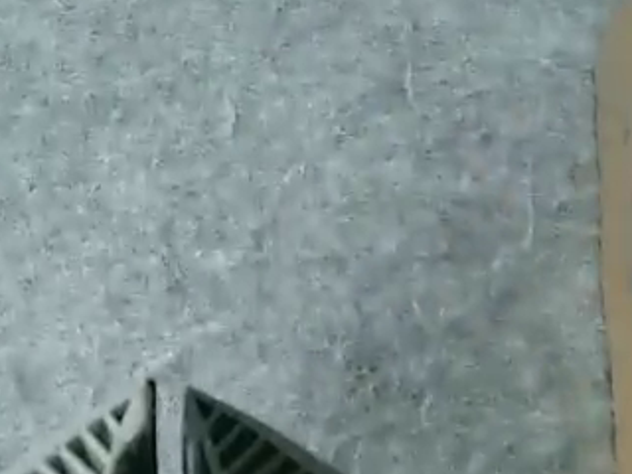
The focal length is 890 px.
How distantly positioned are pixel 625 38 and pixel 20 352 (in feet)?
0.592

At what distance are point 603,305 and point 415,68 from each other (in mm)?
87

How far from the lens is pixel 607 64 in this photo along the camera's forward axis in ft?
0.839

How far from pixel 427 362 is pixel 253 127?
8.4 cm

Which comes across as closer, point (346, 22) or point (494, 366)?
point (494, 366)

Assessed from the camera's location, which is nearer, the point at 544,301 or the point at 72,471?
the point at 72,471

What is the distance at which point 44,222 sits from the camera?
9.69 inches

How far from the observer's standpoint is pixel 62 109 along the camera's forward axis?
0.261 metres

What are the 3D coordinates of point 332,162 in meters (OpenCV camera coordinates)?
(0.005, -0.021, 0.255)

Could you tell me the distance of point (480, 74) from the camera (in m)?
0.268

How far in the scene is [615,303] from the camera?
0.759 ft

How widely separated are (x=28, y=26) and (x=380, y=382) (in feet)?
0.500

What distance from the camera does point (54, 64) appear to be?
0.876ft

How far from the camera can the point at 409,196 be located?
0.251 m

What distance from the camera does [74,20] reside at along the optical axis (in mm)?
274

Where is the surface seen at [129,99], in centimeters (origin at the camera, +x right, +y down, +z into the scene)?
(-5.5, -4.1, 26.3)

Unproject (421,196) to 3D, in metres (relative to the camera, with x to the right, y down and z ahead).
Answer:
(0.029, -0.011, 0.251)

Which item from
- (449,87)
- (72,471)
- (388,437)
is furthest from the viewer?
(449,87)

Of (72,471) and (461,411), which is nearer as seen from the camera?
(72,471)

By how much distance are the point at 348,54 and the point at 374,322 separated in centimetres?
8.4

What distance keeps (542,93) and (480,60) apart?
0.020 m

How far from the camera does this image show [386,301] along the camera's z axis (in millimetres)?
239

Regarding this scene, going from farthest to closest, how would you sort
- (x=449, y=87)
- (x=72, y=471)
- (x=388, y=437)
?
(x=449, y=87) → (x=388, y=437) → (x=72, y=471)
